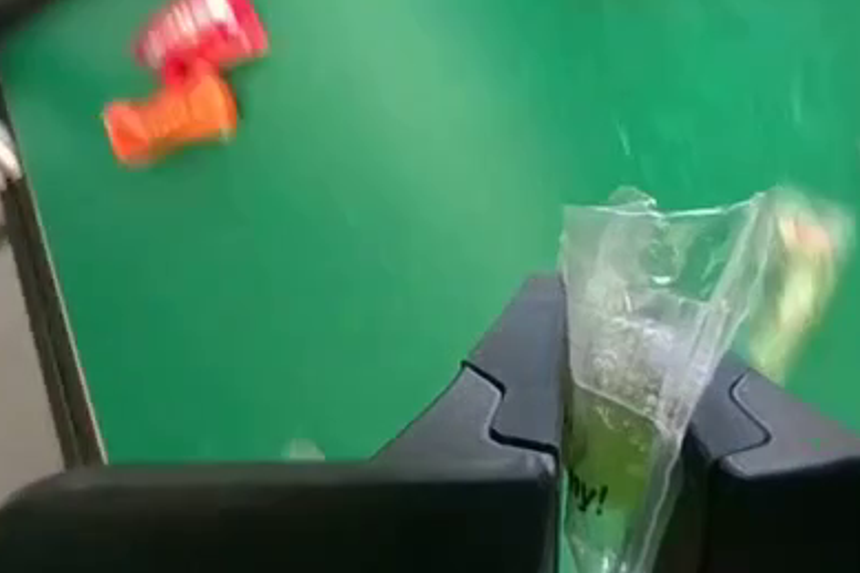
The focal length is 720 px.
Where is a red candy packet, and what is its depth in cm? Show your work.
Position in the image: (206, 34)
Edges: (162, 76), (248, 0)
Span in the image = √((248 - 162)² + (76 - 0)²) = 115 px
True span ≈ 6.8 cm
Distance = focal length · true span / span in the image = 720 · 6.8 / 115 = 42.6 cm
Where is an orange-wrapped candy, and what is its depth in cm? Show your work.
Position in the image: (186, 113)
Edges: (162, 88), (179, 145)
Span in the image = √((179 - 162)² + (145 - 88)²) = 59 px
True span ≈ 3.5 cm
Distance = focal length · true span / span in the image = 720 · 3.5 / 59 = 42.7 cm
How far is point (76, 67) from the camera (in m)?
0.463
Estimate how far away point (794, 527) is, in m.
0.046
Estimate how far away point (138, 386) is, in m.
0.369
